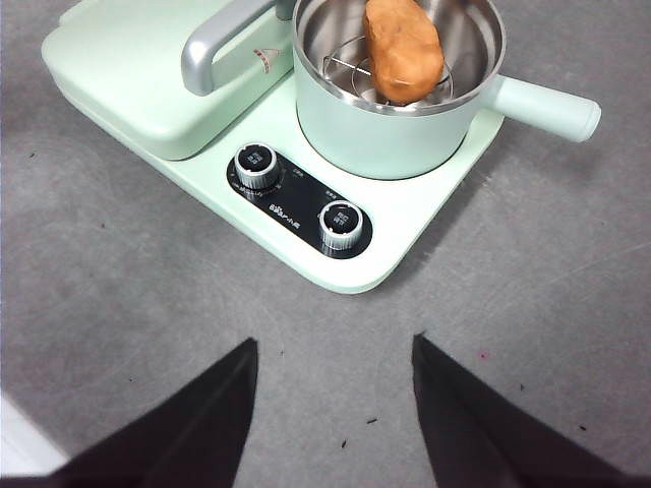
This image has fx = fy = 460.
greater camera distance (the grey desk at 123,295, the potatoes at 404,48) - The grey desk.
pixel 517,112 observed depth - 352 millimeters.
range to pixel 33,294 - 385 millimeters.
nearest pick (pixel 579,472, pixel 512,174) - Pixel 579,472.
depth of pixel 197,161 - 381 millimeters.
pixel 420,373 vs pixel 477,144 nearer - Pixel 420,373.
